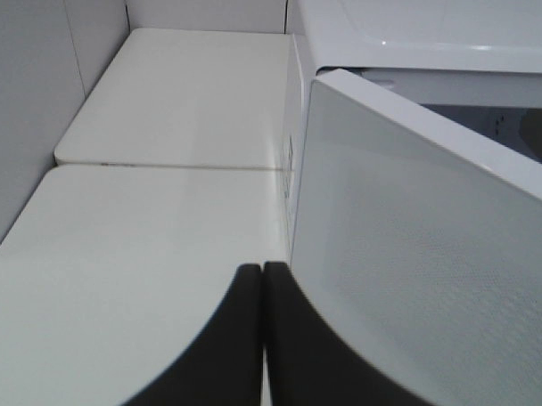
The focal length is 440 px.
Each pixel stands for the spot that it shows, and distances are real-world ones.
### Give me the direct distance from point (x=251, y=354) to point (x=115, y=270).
46.0 cm

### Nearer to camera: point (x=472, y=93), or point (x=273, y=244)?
point (x=472, y=93)

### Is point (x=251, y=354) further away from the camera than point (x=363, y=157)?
no

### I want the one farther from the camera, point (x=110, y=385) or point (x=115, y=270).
point (x=115, y=270)

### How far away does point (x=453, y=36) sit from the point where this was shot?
35.7 cm

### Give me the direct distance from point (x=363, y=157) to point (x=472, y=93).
10.0 cm

